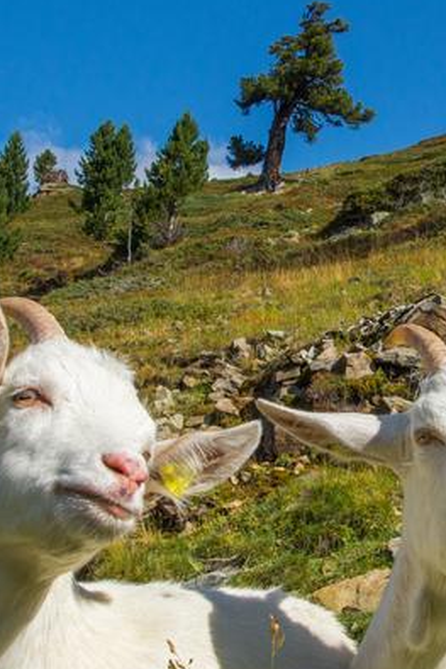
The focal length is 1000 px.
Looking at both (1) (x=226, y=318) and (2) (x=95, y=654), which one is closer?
(2) (x=95, y=654)

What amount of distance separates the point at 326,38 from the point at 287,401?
58.4 m

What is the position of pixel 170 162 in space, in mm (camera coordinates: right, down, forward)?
(-3043, -10047, 58705)

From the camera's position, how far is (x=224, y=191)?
7904 cm

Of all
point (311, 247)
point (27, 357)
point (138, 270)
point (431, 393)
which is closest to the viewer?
point (27, 357)

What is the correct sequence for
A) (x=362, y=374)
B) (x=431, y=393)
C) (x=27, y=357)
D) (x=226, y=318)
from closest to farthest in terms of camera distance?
(x=27, y=357) < (x=431, y=393) < (x=362, y=374) < (x=226, y=318)

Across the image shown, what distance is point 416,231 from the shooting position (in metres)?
28.3

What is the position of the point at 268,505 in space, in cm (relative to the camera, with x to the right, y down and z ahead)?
(46, 169, 995)

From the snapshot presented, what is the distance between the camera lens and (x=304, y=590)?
7912 millimetres

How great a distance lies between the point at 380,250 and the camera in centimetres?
2545

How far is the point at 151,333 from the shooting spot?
19.6m

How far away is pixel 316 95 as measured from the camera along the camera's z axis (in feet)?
221

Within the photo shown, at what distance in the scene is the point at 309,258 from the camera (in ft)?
95.0

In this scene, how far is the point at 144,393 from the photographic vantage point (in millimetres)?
14129

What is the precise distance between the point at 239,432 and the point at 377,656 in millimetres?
1247

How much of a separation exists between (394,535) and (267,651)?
3.80m

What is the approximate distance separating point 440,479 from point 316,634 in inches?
56.4

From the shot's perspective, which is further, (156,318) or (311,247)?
(311,247)

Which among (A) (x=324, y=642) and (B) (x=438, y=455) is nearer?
(B) (x=438, y=455)

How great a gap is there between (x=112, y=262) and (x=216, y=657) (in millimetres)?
54768

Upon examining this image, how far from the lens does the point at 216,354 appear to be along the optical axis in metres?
15.3

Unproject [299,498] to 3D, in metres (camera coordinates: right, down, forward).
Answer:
(0.75, 1.61, 9.84)

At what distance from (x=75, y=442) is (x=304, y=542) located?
588cm
